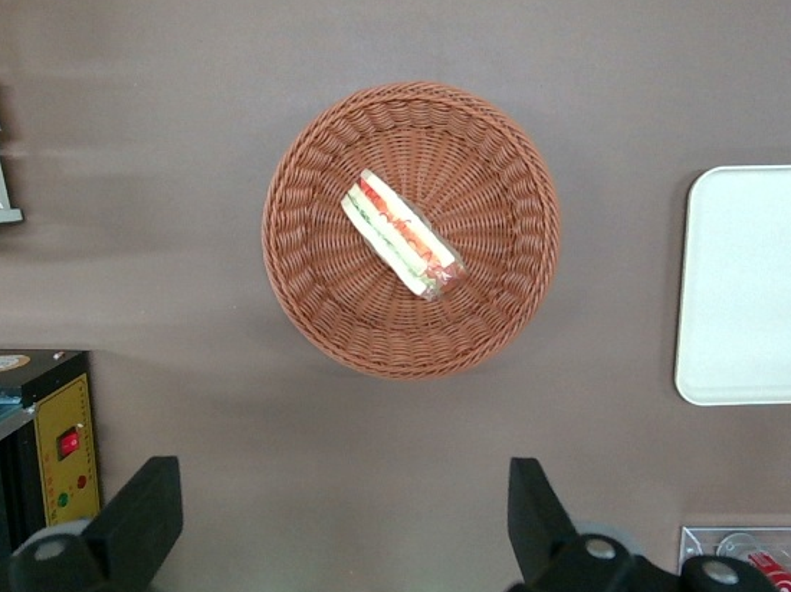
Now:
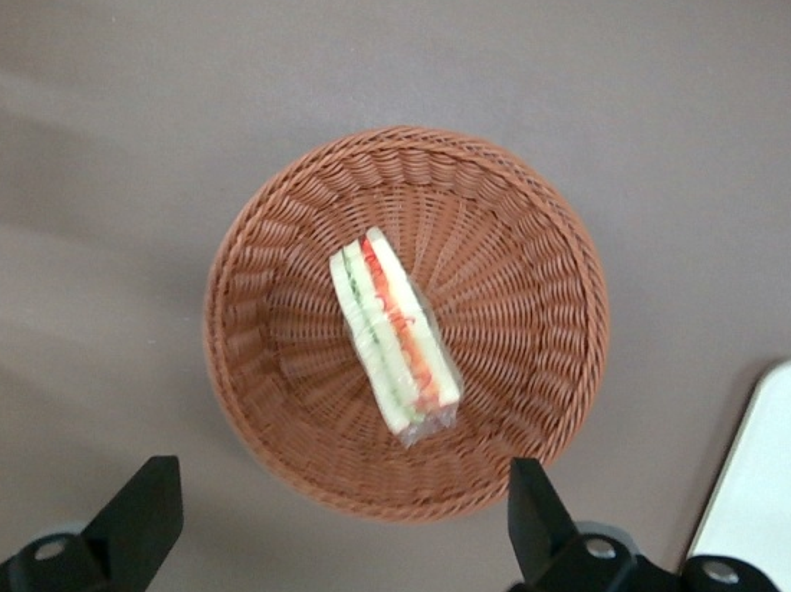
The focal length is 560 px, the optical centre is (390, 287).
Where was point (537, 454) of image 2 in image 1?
[531, 294]
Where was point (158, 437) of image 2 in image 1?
[264, 374]
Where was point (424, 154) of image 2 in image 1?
[382, 105]
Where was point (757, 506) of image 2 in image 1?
[718, 288]
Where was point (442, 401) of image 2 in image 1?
[444, 264]
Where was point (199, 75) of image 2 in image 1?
[206, 104]
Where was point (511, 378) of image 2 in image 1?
[499, 249]
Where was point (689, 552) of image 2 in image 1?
[678, 339]
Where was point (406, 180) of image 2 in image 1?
[376, 129]
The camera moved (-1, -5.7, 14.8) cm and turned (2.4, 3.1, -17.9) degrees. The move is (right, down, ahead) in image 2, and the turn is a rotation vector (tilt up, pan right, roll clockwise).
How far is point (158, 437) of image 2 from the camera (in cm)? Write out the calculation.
In image 1: (264, 374)
Lens distortion: small
Corrected for the turn = (264, 374) rotated by (-2.4, -3.1, 17.9) degrees = (206, 351)
Shift in y = 351 - 437 = -86 px
Pixels from centre = 351 - 287 = 64 px
Depth = (focal length * move down - pixels from centre * move ahead) / shift = (560 * (-5.7) - 64 * 14.8) / (-86) = (-3192 - 947.2) / (-86) = -4139.2 / (-86) = 48.1 cm
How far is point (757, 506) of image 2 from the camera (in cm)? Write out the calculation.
In image 1: (718, 288)
Lens distortion: small
Corrected for the turn = (718, 288) rotated by (-2.4, -3.1, 17.9) degrees = (661, 404)
Shift in y = 404 - 506 = -102 px
Pixels from centre = 404 - 287 = 117 px
Depth = (focal length * move down - pixels from centre * move ahead) / shift = (560 * (-5.7) - 117 * 14.8) / (-102) = (-3192 - 1731.6) / (-102) = -4923.6 / (-102) = 48.3 cm
